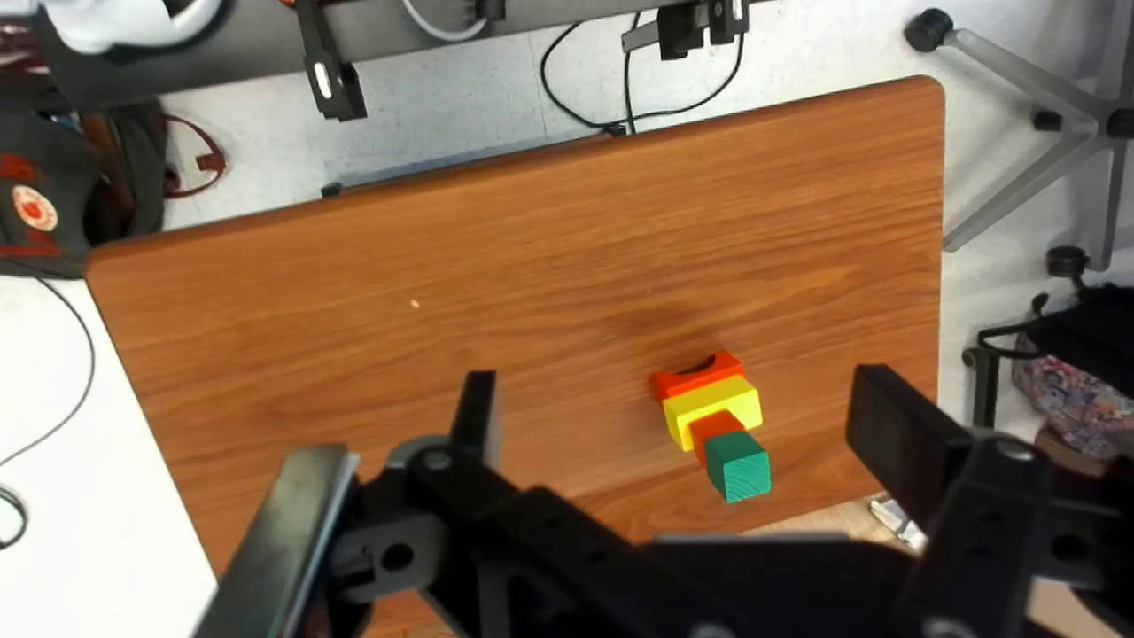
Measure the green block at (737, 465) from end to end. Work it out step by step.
True size ≈ 4.3 cm
Endpoints: (728, 433), (747, 497)
Apparent size = sqrt((747 - 728)^2 + (497 - 433)^2) = 67 px
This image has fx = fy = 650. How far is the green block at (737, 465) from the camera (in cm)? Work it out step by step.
Depth = focal length * true size / apparent size = 650 * 4.3 / 67 = 41.7 cm
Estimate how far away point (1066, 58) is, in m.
1.43
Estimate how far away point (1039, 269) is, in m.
1.63
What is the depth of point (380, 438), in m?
0.49
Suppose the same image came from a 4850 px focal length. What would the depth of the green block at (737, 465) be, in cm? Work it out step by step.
Depth = focal length * true size / apparent size = 4850 * 4.3 / 67 = 311.3 cm
